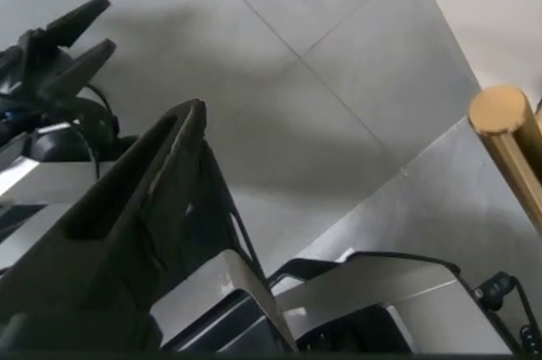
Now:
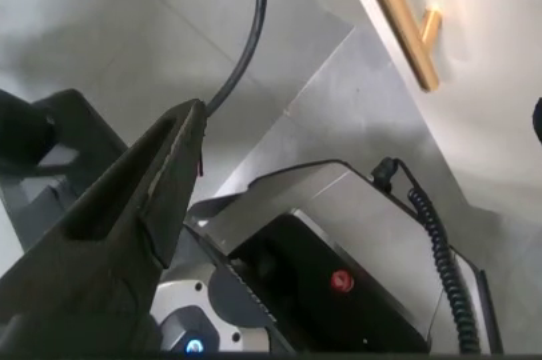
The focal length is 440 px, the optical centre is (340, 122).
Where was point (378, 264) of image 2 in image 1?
out of view
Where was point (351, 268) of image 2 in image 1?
out of view
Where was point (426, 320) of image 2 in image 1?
out of view
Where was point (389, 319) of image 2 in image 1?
out of view
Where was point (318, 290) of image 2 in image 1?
out of view
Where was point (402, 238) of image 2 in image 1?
out of view
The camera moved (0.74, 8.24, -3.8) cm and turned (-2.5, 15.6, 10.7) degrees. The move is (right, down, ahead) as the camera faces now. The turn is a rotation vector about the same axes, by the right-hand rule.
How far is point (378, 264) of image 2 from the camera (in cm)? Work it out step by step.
In image 1: out of view, so can't triangulate
Depth by eye ≈ 61.0 cm
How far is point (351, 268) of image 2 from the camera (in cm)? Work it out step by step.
In image 1: out of view, so can't triangulate
Depth by eye ≈ 61.3 cm
